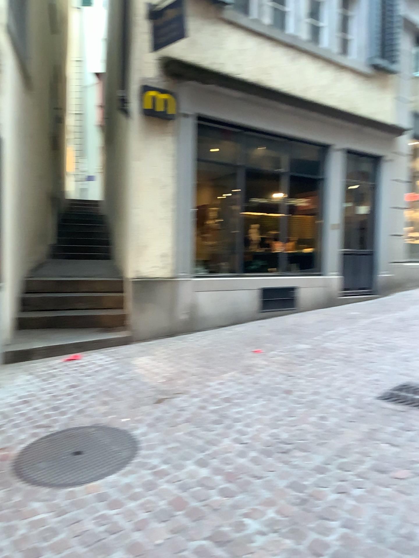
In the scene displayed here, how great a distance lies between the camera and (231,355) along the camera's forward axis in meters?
4.61

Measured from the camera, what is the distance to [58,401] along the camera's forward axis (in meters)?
3.54

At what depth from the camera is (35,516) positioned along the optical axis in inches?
85.5

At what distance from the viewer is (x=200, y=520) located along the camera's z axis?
2.10 m

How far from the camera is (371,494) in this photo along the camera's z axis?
86.8 inches

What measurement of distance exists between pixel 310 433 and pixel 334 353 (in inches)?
70.7

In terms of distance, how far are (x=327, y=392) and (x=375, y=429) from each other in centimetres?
67

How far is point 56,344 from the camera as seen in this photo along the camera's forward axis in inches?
192

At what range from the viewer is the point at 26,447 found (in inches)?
112

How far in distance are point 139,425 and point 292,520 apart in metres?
1.34

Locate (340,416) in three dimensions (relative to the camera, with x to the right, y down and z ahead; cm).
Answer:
(89, 97, 313)

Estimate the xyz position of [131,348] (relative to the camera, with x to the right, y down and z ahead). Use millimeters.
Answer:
(-820, 802, 4910)

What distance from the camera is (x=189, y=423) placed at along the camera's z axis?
311 centimetres

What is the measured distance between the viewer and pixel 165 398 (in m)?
3.54

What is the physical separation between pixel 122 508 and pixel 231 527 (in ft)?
1.78

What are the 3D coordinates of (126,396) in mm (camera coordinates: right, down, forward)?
(-636, 961, 3604)

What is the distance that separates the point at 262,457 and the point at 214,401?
891mm
